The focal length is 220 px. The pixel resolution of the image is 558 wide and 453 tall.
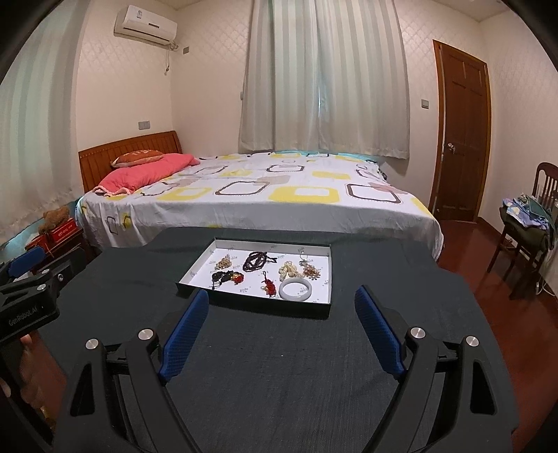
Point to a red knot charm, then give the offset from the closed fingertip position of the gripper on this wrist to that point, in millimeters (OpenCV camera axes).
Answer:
[267, 284], offset (-32, 75, 329)

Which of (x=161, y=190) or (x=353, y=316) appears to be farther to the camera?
(x=161, y=190)

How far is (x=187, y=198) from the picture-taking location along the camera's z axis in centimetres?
86.7

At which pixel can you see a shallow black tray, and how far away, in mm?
(262,307), 391 mm

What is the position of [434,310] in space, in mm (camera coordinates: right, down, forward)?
(321, 162, 345)

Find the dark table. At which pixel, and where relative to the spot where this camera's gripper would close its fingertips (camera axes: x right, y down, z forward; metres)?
[279,365], offset (-0.005, 0.170, 0.159)

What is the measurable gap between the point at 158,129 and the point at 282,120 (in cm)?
135.9

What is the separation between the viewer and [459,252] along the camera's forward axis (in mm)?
1387

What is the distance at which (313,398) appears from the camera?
234mm

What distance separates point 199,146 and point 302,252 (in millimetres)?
2133

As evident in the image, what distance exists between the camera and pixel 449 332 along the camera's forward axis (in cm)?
28.6

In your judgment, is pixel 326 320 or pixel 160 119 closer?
pixel 326 320

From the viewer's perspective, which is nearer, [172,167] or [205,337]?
[205,337]

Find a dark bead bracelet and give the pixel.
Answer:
(256, 261)

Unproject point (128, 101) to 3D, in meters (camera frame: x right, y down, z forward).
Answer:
(-1.456, -1.250, 1.342)

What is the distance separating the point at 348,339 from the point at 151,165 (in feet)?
5.391

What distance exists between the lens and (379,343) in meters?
0.077

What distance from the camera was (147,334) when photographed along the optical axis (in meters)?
0.068

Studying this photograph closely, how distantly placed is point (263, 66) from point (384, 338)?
2.252 metres

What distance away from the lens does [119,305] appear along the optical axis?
1.252ft

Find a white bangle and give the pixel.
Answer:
(296, 289)

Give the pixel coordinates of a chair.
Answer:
[526, 244]

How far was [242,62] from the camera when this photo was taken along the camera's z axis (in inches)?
64.63
